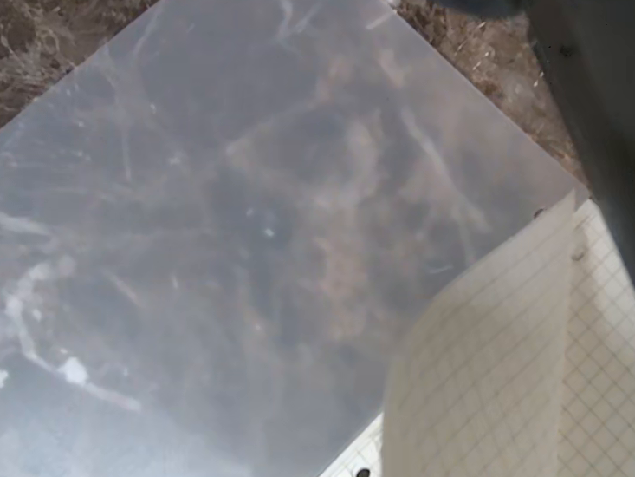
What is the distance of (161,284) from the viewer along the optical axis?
189 mm

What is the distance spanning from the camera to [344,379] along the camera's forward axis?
17.5 centimetres

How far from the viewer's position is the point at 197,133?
0.200 m

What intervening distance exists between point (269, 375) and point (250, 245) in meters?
0.038

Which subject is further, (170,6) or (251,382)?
(170,6)

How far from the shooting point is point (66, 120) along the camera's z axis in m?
0.207

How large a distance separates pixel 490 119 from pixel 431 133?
0.79 inches

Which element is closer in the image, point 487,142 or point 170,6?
point 487,142

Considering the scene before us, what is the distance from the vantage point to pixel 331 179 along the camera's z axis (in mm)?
190

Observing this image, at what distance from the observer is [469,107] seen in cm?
19.0

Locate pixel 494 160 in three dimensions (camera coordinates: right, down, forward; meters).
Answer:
(0.058, -0.023, 0.184)

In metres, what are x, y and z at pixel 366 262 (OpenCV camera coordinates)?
(0.016, 0.007, 0.182)

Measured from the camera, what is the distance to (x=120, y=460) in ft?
0.584

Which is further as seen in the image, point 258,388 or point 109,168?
point 109,168

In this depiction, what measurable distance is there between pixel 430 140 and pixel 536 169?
3.5 cm

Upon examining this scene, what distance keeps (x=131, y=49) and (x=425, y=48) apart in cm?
10.2

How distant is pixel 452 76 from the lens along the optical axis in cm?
19.3

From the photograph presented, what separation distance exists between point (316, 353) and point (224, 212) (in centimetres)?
5.2

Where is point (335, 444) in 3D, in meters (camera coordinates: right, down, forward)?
(0.006, 0.056, 0.171)

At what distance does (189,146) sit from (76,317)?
6.1 cm

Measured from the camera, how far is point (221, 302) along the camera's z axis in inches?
7.30
